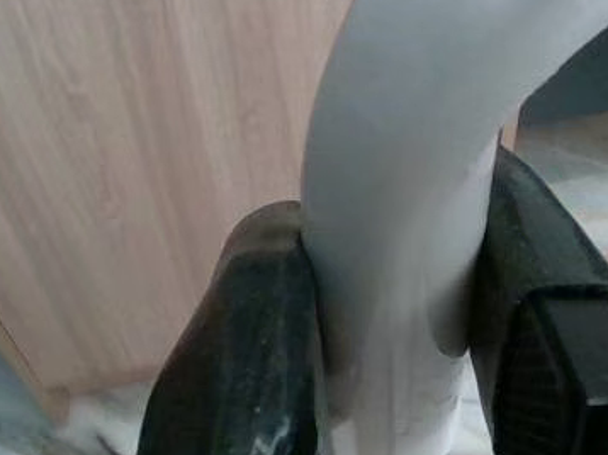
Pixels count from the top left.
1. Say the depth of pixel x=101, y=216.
around 658 mm
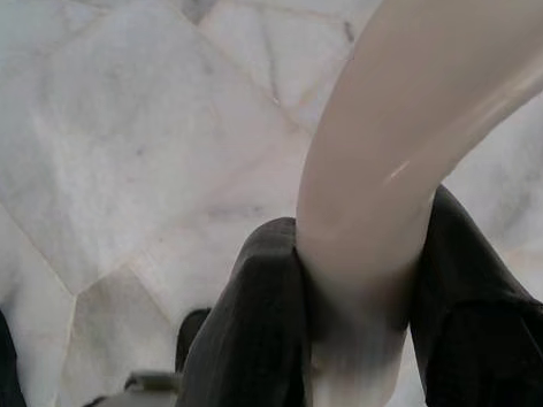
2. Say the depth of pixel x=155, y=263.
around 657 mm
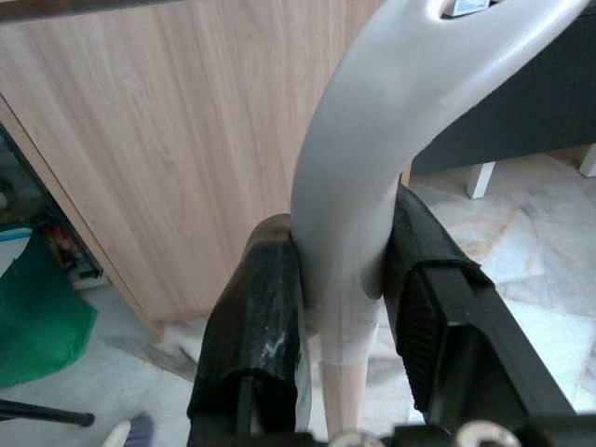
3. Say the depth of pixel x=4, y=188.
around 942 mm
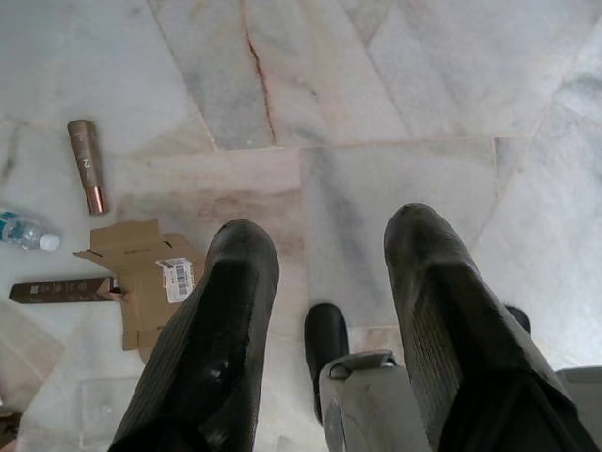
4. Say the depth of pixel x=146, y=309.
around 647 mm
